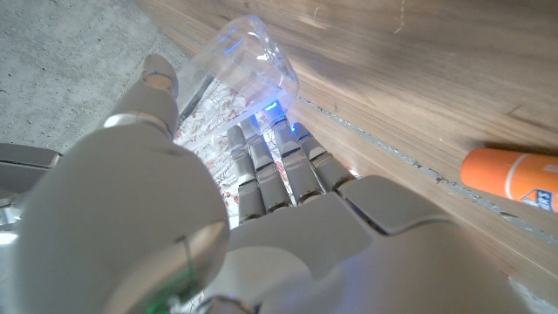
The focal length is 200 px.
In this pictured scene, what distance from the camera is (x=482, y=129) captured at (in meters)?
0.128

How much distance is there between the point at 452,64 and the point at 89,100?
3.069ft

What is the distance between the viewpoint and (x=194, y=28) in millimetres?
390

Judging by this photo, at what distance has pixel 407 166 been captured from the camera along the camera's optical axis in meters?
0.255

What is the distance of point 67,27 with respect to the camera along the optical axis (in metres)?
0.555

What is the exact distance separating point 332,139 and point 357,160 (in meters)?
0.062

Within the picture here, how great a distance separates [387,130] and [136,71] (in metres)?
0.857

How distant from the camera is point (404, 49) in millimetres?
117

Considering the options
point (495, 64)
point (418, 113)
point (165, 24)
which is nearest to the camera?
point (495, 64)

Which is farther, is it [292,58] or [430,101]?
[292,58]

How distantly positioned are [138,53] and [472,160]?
2.992 ft

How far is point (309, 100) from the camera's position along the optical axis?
0.967ft

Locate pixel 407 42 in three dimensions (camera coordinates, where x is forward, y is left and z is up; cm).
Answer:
(11.2, -7.7, 6.3)

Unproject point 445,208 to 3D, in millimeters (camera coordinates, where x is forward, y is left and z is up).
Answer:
(288, -253, -63)

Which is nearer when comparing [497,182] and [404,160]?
[497,182]

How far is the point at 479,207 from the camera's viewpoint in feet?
0.713

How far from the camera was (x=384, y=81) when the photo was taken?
0.500 ft

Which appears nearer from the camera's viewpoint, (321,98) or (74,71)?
(321,98)

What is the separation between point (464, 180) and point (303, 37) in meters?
0.162

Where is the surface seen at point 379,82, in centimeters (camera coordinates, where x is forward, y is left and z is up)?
(15.7, -8.4, 5.8)

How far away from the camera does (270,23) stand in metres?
0.190

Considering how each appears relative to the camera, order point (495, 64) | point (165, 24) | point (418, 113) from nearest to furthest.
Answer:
point (495, 64), point (418, 113), point (165, 24)

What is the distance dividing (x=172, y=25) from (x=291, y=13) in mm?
501
